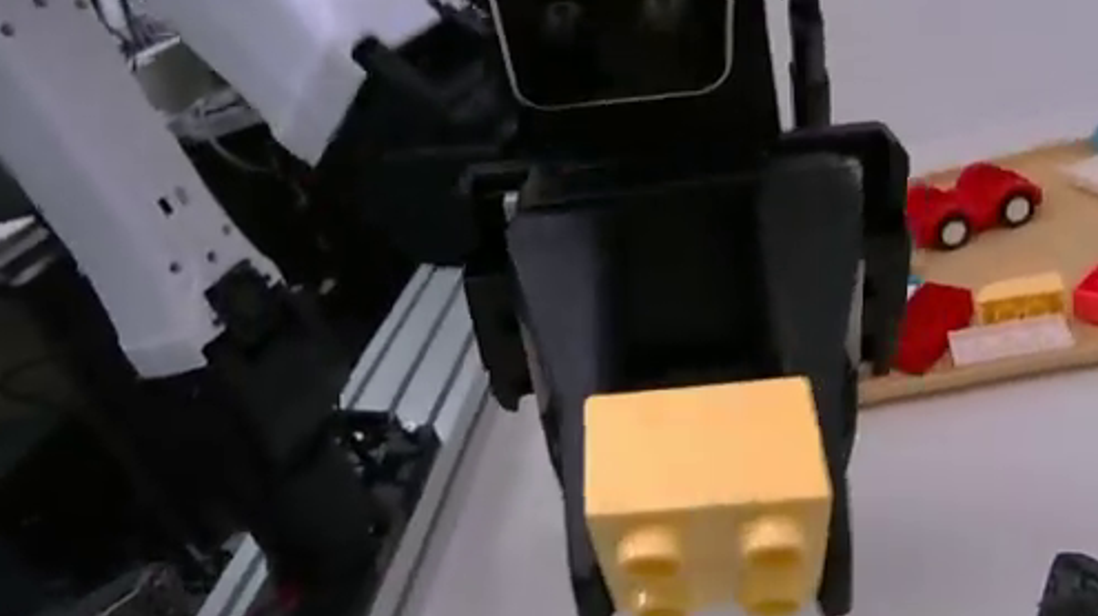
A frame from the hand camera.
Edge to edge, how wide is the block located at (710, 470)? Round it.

3 cm

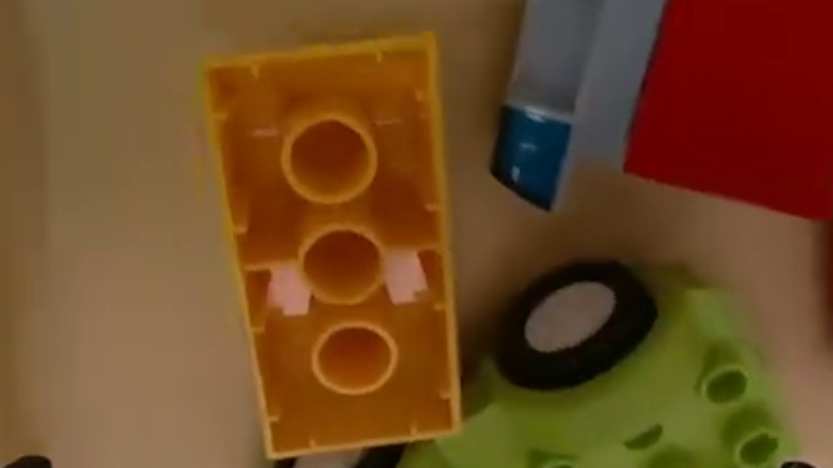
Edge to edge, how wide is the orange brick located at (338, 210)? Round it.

3 cm

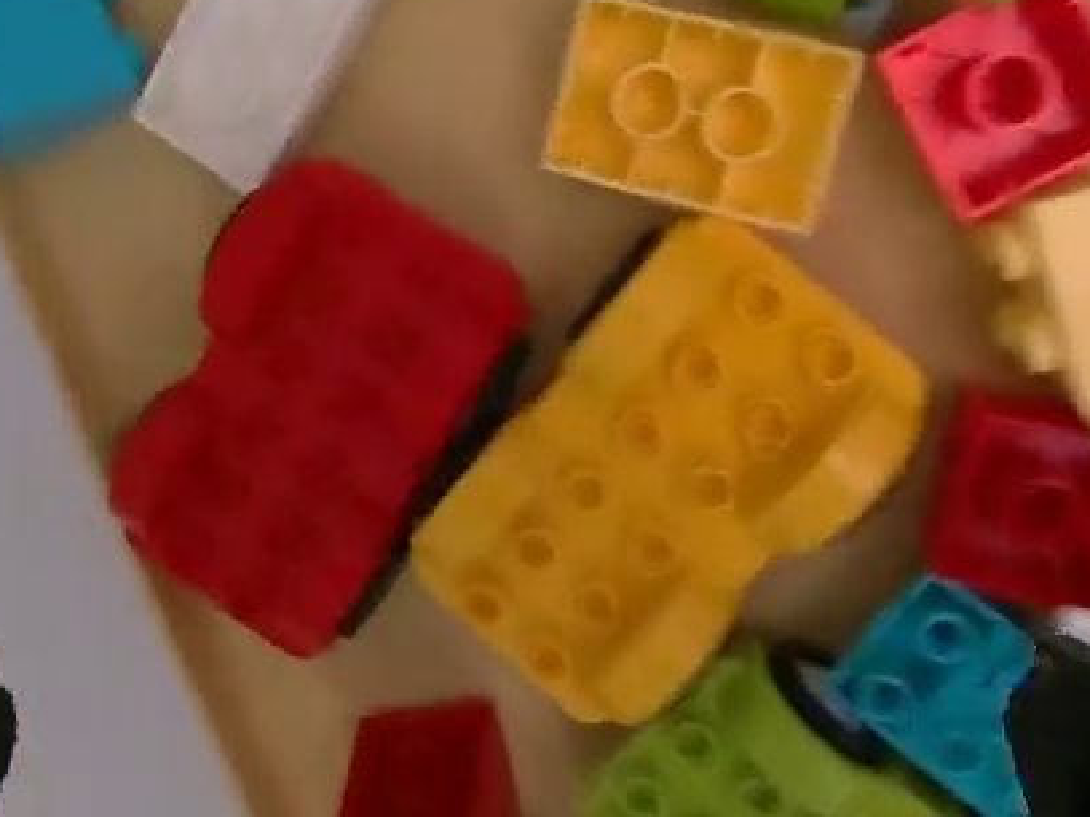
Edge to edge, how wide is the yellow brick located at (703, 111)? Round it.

3 cm

